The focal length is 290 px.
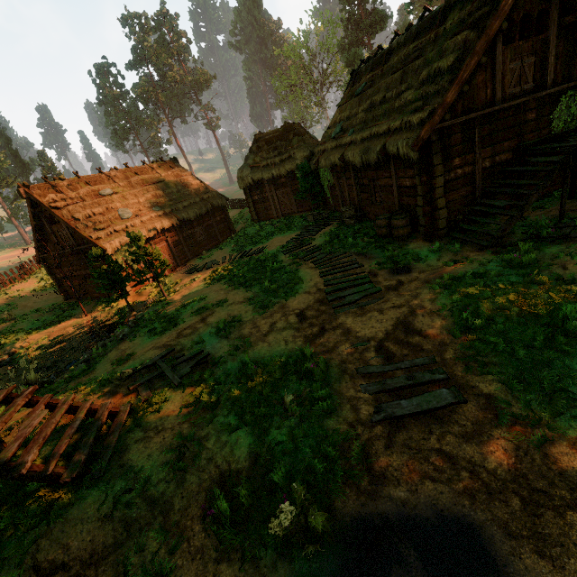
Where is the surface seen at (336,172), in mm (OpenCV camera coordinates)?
(2947, -7078, 17625)

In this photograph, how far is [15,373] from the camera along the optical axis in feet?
45.0

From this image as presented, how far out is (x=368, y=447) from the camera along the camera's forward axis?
13.4 ft

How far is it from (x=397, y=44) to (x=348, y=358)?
16.1 metres

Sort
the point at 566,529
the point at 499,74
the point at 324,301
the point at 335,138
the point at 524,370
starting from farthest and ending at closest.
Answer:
the point at 335,138 → the point at 499,74 → the point at 324,301 → the point at 524,370 → the point at 566,529

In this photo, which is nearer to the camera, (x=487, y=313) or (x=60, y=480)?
(x=60, y=480)

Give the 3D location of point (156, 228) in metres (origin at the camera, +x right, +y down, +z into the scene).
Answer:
(-9.28, -4.21, 20.27)

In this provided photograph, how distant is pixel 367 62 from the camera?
56.2ft

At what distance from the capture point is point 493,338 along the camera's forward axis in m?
5.18

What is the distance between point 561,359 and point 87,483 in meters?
7.79

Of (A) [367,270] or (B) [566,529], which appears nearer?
(B) [566,529]

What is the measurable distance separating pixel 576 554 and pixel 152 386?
7.35 meters

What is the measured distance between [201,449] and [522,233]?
35.1 ft

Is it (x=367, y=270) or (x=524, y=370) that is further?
(x=367, y=270)

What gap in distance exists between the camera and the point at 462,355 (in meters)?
5.14

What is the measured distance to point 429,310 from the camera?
6.36m

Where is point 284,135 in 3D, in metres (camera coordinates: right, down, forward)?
(-0.31, -11.74, 22.16)

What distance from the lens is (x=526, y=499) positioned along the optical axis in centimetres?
314

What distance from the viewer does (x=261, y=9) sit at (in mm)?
62844

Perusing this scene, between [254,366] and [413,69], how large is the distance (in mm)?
13049

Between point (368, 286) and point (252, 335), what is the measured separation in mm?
3704

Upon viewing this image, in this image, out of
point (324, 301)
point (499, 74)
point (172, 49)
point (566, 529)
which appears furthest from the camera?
point (172, 49)

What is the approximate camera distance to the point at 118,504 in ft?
14.3
